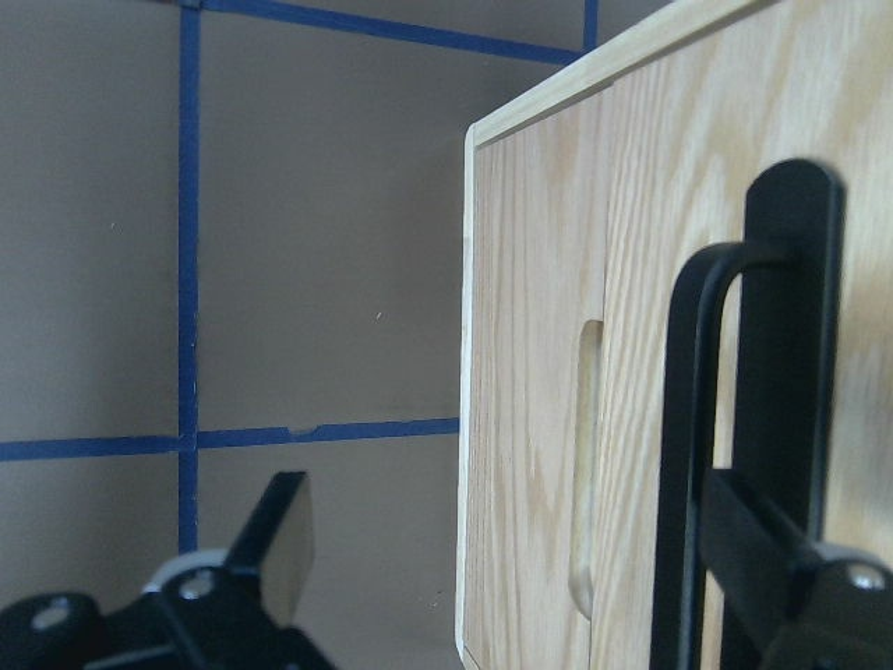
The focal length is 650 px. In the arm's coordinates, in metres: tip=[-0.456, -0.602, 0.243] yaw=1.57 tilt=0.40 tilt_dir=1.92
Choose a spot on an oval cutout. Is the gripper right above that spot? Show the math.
Oval cutout: pixel (588, 459)
Spot straight below the gripper: (337, 372)
Error right in the picture ≈ 0.076 m
Error up in the picture ≈ -0.023 m
Picture right, in the arm's axes = (cos(yaw), sin(yaw)) = (cos(1.57), sin(1.57)) = (0.001, 1.000)
Picture up, in the arm's axes = (-sin(yaw), cos(yaw)) = (-1.000, 0.001)
Move = error right × picture right + error up × picture up = 0.076 × (0.001, 1.000) + (-0.023) × (-1.000, 0.001) = (0.023, 0.076) m
New position = tip + move = (-0.456, -0.602) + (0.023, 0.076) = (-0.433, -0.526) m
Length of the move = √(0.023² + 0.076²) = 0.079 m
Lined up (within 0.02 m)? 0.079 ≥ 0.02, so no
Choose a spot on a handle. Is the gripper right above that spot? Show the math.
Handle: pixel (684, 459)
Spot straight below the gripper: (337, 372)
Error right in the picture ≈ 0.040 m
Error up in the picture ≈ 0.007 m, ignoring height (the point only appears below the landing spot because of the viewpoint)
Picture right, in the arm's axes = (cos(yaw), sin(yaw)) = (cos(1.57), sin(1.57)) = (0.001, 1.000)
Picture up, in the arm's axes = (-sin(yaw), cos(yaw)) = (-1.000, 0.001)
Move = error right × picture right + error up × picture up = 0.040 × (0.001, 1.000) + 0.007 × (-1.000, 0.001) = (-0.007, 0.040) m
New position = tip + move = (-0.456, -0.602) + (-0.007, 0.040) = (-0.463, -0.562) m
Length of the move = √((-0.007)² + 0.040²) = 0.041 m
Lined up (within 0.02 m)? 0.041 ≥ 0.02, so no
